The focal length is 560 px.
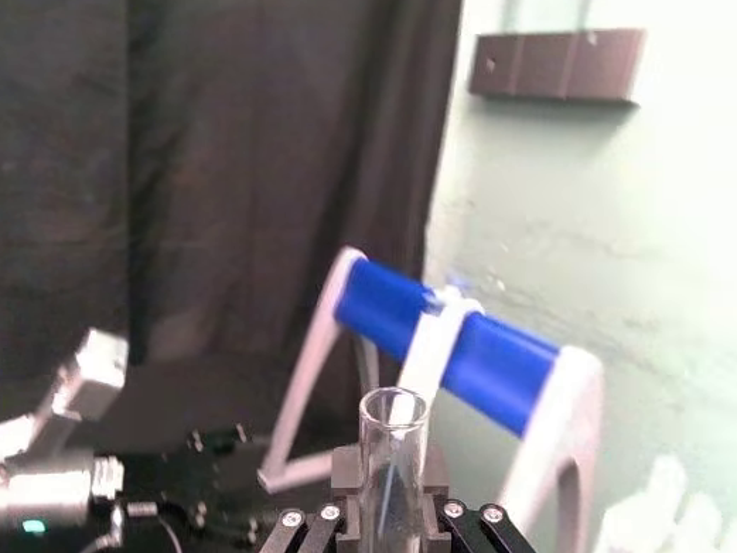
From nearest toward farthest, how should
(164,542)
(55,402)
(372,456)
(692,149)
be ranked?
(372,456) < (55,402) < (164,542) < (692,149)

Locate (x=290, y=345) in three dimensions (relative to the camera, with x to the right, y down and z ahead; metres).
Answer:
(-0.138, 0.122, 0.975)

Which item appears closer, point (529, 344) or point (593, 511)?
point (529, 344)

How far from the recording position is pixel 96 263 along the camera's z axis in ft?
2.452

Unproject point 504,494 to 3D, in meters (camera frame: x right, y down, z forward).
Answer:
(0.095, 0.153, 0.392)

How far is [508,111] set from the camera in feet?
2.887

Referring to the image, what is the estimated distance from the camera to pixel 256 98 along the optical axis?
80.4 centimetres

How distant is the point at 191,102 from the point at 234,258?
0.242 metres

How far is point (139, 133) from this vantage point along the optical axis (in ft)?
2.407

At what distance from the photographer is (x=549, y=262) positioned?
0.845 meters

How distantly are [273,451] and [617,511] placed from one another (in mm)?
364

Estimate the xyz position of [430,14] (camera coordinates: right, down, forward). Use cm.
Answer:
(9.5, -40.4, 86.7)

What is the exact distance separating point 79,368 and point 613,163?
0.695 m

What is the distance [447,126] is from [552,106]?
0.643 feet

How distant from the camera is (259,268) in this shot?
90.1cm

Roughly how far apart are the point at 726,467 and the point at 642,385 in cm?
12.9

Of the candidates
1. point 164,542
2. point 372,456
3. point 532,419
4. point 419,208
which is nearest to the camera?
point 372,456

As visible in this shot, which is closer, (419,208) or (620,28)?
(620,28)

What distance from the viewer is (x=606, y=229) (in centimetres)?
77.5

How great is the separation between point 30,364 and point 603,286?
2.641 feet

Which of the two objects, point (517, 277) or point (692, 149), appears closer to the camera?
point (692, 149)

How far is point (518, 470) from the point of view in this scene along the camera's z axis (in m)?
0.386

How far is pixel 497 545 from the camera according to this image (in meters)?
0.133
